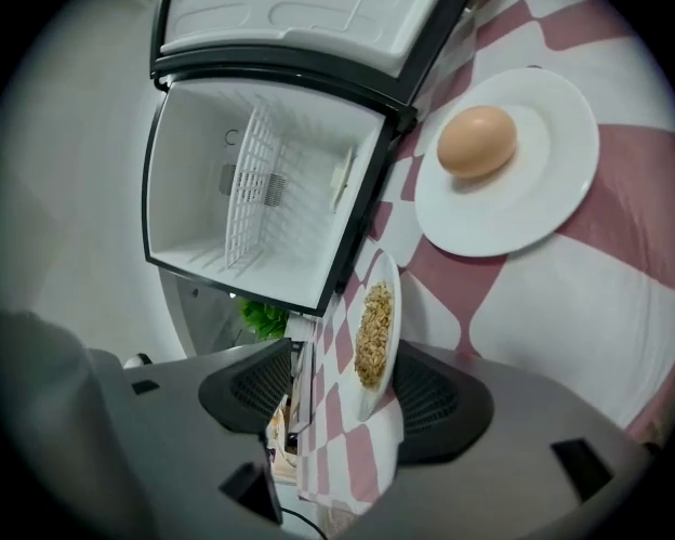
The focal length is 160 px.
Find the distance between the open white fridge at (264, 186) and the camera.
It's about 401 millimeters away.
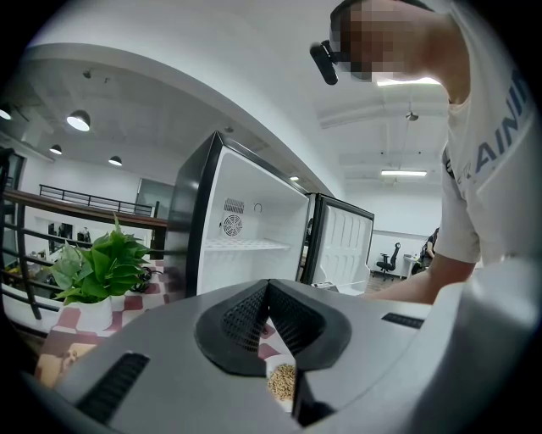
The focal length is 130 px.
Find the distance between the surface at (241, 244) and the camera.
It's about 366 millimeters away.
